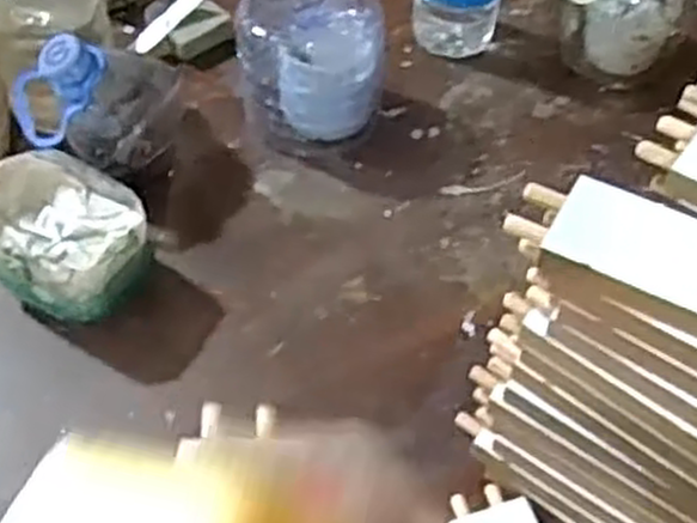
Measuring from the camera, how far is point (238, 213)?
65.4 centimetres

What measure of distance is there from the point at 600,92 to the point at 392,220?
7.98 inches

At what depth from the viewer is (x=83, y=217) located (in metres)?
0.594

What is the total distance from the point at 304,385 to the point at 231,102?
0.252 meters

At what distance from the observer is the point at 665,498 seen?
0.452 meters

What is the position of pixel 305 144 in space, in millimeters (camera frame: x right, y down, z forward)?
(-32, -87, 696)

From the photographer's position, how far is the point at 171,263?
2.063 feet

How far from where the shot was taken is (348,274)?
62.7 cm

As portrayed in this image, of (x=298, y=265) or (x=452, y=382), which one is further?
(x=298, y=265)

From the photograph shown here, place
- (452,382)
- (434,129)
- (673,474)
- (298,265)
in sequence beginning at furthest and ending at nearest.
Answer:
(434,129) > (298,265) > (452,382) > (673,474)

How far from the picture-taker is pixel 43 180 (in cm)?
60.3

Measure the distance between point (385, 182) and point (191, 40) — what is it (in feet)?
0.662

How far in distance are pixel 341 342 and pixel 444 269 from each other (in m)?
0.085

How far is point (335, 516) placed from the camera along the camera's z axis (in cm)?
21.4

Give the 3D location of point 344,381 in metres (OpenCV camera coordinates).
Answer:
(-0.003, 0.073, 0.583)

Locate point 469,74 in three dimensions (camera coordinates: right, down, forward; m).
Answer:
(0.094, -0.146, 0.742)

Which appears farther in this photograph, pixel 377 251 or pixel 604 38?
pixel 604 38

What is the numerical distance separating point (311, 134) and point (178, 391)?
0.219m

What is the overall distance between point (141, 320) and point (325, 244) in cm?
13.2

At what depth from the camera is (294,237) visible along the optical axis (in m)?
0.644

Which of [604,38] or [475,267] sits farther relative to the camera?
[604,38]

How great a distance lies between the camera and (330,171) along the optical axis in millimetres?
679

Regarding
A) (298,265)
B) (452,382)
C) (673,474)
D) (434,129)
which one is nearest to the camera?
(673,474)
